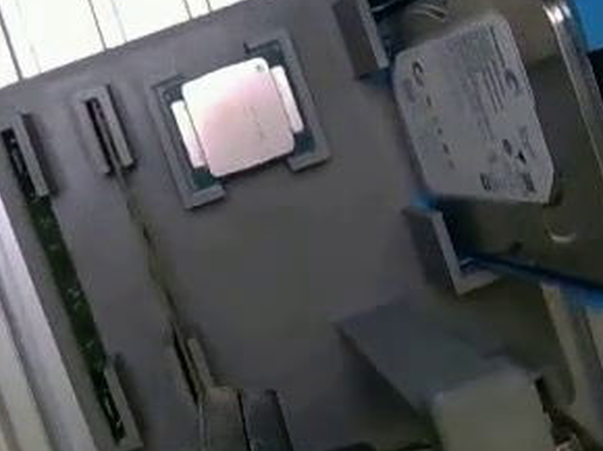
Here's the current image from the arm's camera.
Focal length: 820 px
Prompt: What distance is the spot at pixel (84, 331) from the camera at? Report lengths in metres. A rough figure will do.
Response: 0.33 m

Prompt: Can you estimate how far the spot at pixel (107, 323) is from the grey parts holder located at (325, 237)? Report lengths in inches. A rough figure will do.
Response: 4 in

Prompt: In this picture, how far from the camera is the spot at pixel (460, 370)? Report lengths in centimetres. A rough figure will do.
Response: 25 cm

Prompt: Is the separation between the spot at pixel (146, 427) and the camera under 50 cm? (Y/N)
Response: Y

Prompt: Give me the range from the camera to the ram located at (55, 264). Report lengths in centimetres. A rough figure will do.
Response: 32 cm

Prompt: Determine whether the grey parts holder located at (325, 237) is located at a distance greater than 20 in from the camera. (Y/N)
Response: N

